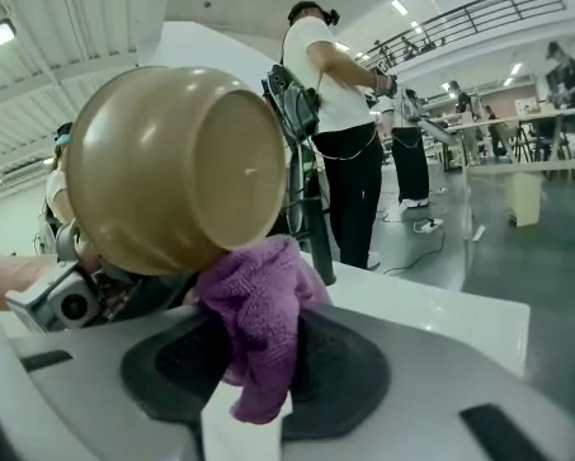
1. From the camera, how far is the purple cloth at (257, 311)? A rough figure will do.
About 3 in
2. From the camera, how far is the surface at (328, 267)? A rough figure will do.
About 15 in
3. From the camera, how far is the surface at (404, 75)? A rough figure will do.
About 131 in
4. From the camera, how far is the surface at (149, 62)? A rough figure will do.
About 40 in
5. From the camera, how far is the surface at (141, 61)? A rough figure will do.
About 38 in
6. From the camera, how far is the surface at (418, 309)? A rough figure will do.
About 10 in
